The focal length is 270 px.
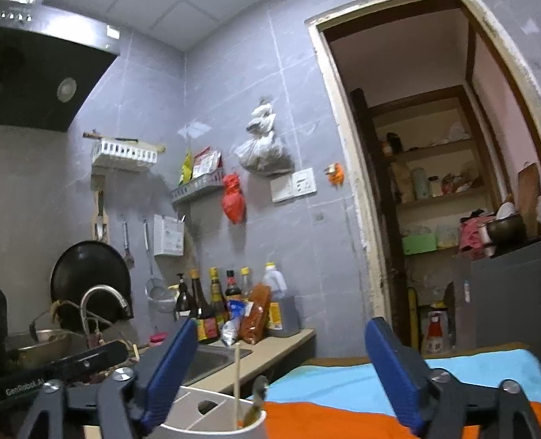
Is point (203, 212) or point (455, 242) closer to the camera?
point (203, 212)

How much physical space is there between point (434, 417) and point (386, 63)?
234.6cm

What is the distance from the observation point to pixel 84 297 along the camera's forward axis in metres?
0.61

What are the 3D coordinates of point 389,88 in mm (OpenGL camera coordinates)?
(953, 1105, -1898)

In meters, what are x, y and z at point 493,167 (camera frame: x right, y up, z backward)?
(1.598, 0.430, -1.449)

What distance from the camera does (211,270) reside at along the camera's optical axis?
1076mm

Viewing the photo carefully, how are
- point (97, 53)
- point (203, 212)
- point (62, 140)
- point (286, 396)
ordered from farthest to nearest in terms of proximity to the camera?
1. point (203, 212)
2. point (62, 140)
3. point (97, 53)
4. point (286, 396)

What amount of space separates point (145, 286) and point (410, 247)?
169.5 centimetres

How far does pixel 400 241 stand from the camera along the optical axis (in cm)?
160.6

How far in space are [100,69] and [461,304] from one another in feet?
5.82

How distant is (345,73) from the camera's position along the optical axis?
190.6cm

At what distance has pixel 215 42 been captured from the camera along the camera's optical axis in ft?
4.15

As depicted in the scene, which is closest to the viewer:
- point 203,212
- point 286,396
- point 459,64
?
point 286,396

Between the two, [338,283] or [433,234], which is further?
[433,234]

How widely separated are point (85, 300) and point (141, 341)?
34.1 centimetres

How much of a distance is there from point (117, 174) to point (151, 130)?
0.30 metres

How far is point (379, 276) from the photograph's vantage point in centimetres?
78.6

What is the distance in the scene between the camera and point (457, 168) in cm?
172.0

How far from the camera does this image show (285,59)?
3.312 ft

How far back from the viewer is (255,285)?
1.02 meters

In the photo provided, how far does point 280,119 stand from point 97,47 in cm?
70.7

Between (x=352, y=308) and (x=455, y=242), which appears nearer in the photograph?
(x=352, y=308)

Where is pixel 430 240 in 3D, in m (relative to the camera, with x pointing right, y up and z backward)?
(1.133, -0.122, -1.688)
